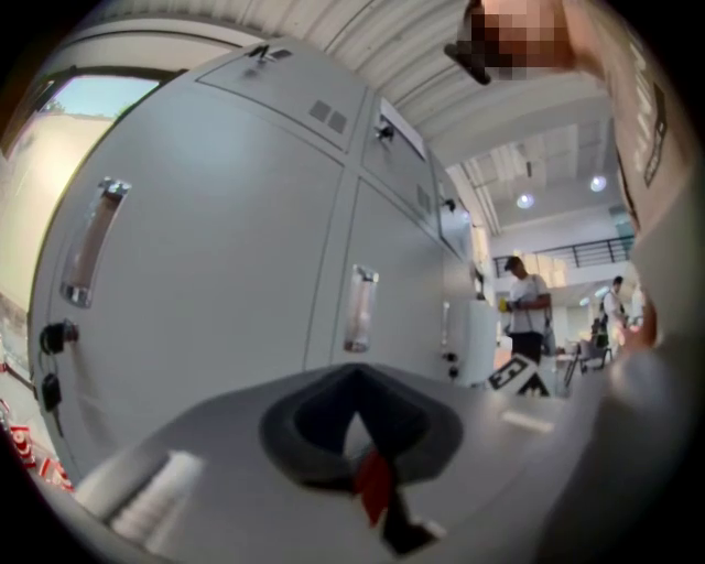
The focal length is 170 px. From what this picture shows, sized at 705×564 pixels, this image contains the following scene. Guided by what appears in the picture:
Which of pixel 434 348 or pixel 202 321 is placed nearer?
pixel 202 321

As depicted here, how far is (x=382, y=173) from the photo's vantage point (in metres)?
0.281

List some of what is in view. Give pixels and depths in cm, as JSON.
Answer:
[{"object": "door", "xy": [221, 277], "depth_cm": 11.7}]

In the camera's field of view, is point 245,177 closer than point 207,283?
No

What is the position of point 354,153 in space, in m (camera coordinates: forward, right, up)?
(0.237, 0.000, 0.217)

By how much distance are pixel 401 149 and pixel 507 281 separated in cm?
643.1

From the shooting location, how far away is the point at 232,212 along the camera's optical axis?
125 mm

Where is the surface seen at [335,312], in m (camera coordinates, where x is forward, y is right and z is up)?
(0.186, -0.021, -0.033)

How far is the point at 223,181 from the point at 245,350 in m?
0.158

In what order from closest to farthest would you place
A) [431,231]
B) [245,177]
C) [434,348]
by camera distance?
[245,177], [434,348], [431,231]

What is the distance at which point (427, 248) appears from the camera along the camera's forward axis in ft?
1.171

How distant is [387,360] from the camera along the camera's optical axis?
23.3 cm

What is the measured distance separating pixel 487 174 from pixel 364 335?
5.805 m

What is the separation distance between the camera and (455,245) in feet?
1.617

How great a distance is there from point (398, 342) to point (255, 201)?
269mm

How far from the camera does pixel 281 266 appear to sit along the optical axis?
15.2 cm

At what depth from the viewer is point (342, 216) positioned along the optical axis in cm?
20.6

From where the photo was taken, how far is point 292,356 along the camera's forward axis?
5.86 inches
